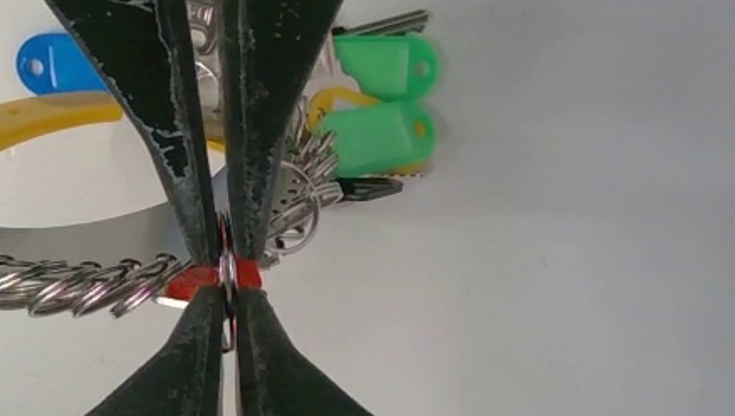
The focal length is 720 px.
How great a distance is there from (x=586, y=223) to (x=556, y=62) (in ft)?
0.206

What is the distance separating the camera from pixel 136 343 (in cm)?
27.2

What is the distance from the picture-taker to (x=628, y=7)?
0.265 meters

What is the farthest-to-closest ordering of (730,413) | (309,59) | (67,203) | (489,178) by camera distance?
1. (730,413)
2. (489,178)
3. (67,203)
4. (309,59)

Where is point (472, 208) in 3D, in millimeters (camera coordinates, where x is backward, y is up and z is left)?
(-279, 0, -37)

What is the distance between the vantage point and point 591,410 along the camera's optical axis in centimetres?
31.6

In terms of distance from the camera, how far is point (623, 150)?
28.1cm

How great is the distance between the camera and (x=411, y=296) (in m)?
0.286

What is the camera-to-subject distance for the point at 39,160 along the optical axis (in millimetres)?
244

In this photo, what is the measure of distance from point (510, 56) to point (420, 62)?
3.3 centimetres

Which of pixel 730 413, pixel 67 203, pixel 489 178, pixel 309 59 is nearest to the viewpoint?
pixel 309 59

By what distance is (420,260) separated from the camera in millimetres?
282

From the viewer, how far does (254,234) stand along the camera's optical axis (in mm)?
129

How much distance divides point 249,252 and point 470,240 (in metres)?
0.162

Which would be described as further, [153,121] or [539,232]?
[539,232]

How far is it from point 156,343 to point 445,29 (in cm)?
15.8

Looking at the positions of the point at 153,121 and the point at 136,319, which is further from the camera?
the point at 136,319

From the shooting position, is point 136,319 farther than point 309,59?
Yes

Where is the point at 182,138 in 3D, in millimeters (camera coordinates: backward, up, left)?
(-107, 11, 28)

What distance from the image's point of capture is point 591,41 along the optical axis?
0.873 feet

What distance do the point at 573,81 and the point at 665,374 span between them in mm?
131

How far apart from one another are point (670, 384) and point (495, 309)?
0.083 metres

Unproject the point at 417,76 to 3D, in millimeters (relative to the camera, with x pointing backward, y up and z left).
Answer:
(-253, 45, -16)
